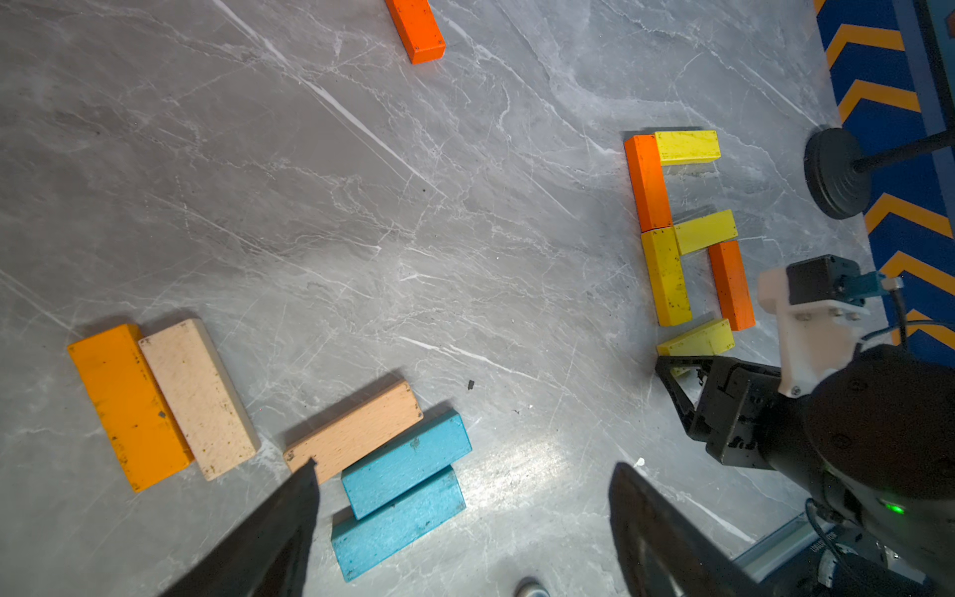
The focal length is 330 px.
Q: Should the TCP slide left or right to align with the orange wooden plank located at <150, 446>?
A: The orange wooden plank located at <150, 446> lies to the gripper's left.
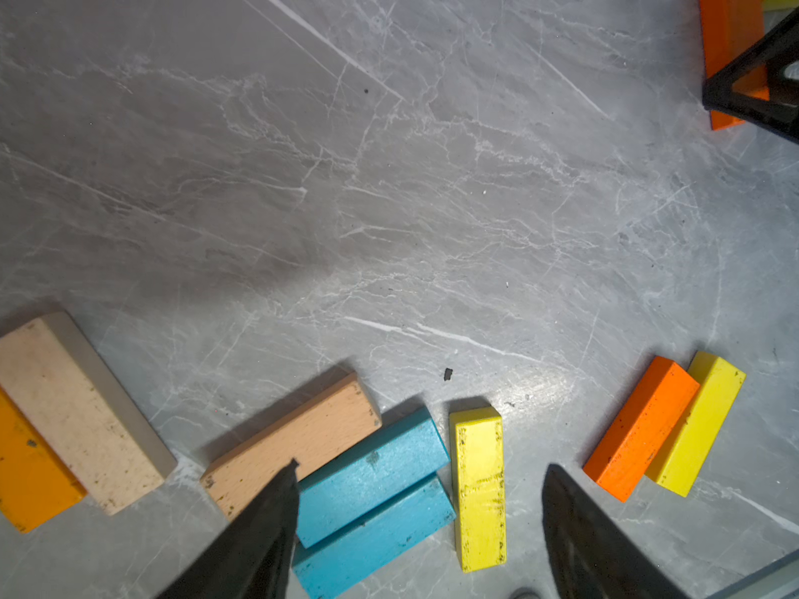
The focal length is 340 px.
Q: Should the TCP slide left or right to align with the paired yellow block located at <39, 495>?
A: The paired yellow block located at <39, 495> lies to the gripper's left.
